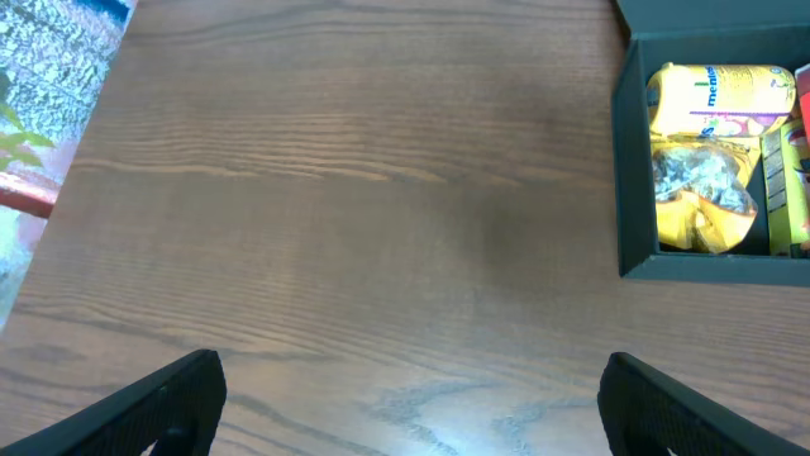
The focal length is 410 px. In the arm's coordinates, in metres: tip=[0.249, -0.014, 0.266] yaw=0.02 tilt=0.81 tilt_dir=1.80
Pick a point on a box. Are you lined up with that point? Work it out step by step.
Box: at (687, 32)
Spot straight below the gripper: (473, 372)
Error right in the image ≈ 0.182 m
Error up in the image ≈ 0.251 m
Image right, in the arm's axes = (cos(yaw), sin(yaw)) = (cos(0.02), sin(0.02)) = (1.000, 0.020)
Image up, in the arm's axes = (-sin(yaw), cos(yaw)) = (-0.020, 1.000)
Move = error right × image right + error up × image up = 0.182 × (1.000, 0.020) + 0.251 × (-0.020, 1.000) = (0.177, 0.255) m
Target = tip + move = (0.249, -0.014) + (0.177, 0.255) = (0.426, 0.241) m
Distance to move = √(0.177² + 0.255²) = 0.310 m
Lined up (within 0.02 m)? 0.310 ≥ 0.02, so no
